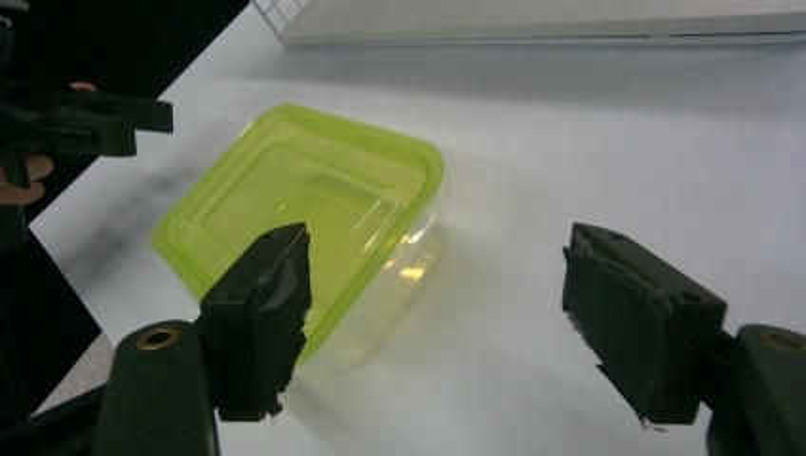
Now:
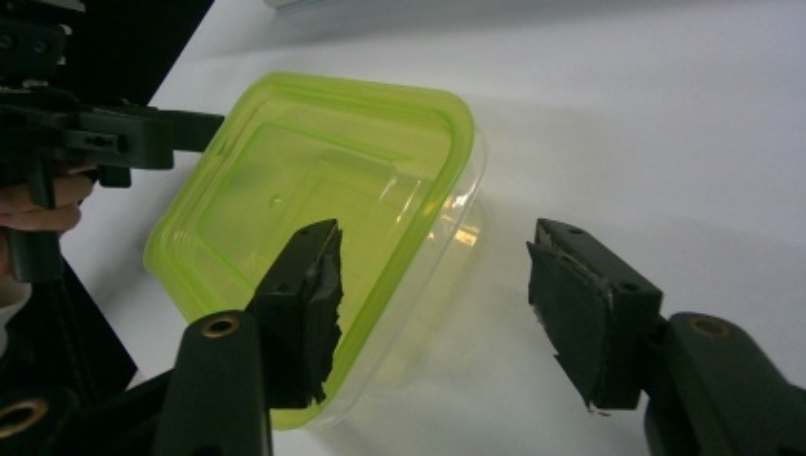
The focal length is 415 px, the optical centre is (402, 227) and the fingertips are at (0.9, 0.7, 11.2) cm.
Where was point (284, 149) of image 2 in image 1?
[289, 165]
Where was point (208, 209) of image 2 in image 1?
[216, 207]
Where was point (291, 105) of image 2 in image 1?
[300, 132]
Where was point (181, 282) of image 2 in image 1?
[184, 261]
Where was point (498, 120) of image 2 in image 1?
[463, 168]
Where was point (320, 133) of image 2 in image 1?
[324, 159]
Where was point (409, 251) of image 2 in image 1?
[379, 261]
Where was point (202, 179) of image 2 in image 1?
[212, 181]
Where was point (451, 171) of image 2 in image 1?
[421, 202]
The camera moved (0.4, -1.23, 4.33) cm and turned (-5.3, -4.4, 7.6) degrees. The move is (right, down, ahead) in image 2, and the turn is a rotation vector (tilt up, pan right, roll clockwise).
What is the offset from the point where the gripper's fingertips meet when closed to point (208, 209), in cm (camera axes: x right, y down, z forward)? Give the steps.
Match in image 1: (216, 207)
Lens distortion: small
With the camera's turn undone = (216, 207) rotated by (5.3, 4.4, -7.6) degrees = (249, 192)
Parallax in x = 249 - 208 = 41 px
Pixels from centre = 249 - 402 = -153 px
Depth = (focal length × move right - pixels from centre × move ahead) / parallax = (415 × 0.4 - (-153) × 4.33) / 41 = (166 - (-662.49)) / 41 = 828.49 / 41 = 20.2 cm
Right of the camera = (x - centre x) × depth / focal length = (208 - 402) × 20.2 / 415 = -9.4 cm
Down from the camera = (y - centre y) × depth / focal length = (209 - 227) × 20.2 / 415 = -0.9 cm
From the fingertips = (right, down, depth) - fingertips = (-9.4, -0.9, 20.2) - (0.9, 0.7, 11.2) = (-10.3, -1.6, 9.0) cm
If I closed now, would that point be between the fingertips? no
